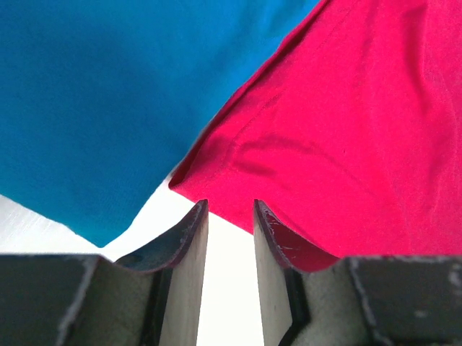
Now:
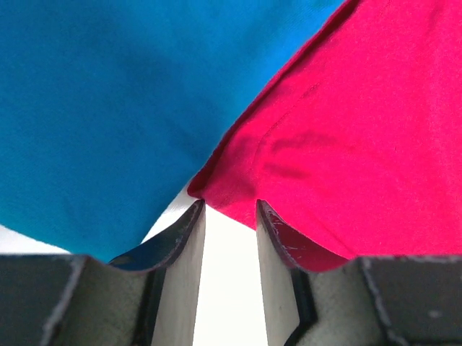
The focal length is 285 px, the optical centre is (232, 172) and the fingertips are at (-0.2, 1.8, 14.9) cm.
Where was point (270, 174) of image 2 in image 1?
[239, 170]
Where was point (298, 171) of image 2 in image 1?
[263, 168]
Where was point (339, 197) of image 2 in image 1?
[300, 192]
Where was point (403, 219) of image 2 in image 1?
[355, 212]
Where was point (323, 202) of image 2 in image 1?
[286, 196]
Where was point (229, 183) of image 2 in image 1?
[204, 178]
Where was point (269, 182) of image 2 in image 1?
[239, 178]
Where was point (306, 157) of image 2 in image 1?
[269, 157]
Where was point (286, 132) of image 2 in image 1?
[252, 136]
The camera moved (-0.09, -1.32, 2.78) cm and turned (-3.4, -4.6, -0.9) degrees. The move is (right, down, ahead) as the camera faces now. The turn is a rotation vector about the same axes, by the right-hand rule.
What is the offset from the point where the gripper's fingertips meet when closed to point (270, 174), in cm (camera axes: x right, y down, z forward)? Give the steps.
Match in image 1: (239, 170)
Lens distortion: small
Without the rotation = (239, 170) rotated by (3.4, 4.6, 0.9) degrees = (262, 153)
Shift in y = 153 − 174 = -21 px
Pixels from centre = 153 − 172 = -19 px
Depth = (focal length × move down − pixels from centre × move ahead) / shift = (285 × (-1.32) − (-19) × 2.78) / (-21) = (-376.2 − (-52.82)) / (-21) = -323.38 / (-21) = 15.4 cm
Right of the camera = (x − centre x) × depth / focal length = (270 − 232) × 15.4 / 285 = 2.1 cm
Down from the camera = (y − centre y) × depth / focal length = (174 − 172) × 15.4 / 285 = 0.1 cm
Offset = (right, down, depth) − fingertips = (2.1, 0.1, 15.4) − (-0.2, 1.8, 14.9) = (2.3, -1.7, 0.5) cm
If I closed now, would that point be between the fingertips? no
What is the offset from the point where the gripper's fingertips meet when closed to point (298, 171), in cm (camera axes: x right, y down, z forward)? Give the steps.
Match in image 1: (263, 168)
Lens distortion: small
Without the rotation = (263, 168) rotated by (3.4, 4.6, 0.9) degrees = (287, 152)
Shift in y = 152 − 171 = -19 px
Pixels from centre = 152 − 172 = -20 px
Depth = (focal length × move down − pixels from centre × move ahead) / shift = (285 × (-1.32) − (-20) × 2.78) / (-19) = (-376.2 − (-55.6)) / (-19) = -320.6 / (-19) = 16.9 cm
Right of the camera = (x − centre x) × depth / focal length = (298 − 232) × 16.9 / 285 = 3.9 cm
Down from the camera = (y − centre y) × depth / focal length = (171 − 172) × 16.9 / 285 = -0.1 cm
Offset = (right, down, depth) − fingertips = (3.9, -0.1, 16.9) − (-0.2, 1.8, 14.9) = (4.1, -1.9, 2.0) cm
If I closed now, would that point be between the fingertips? no
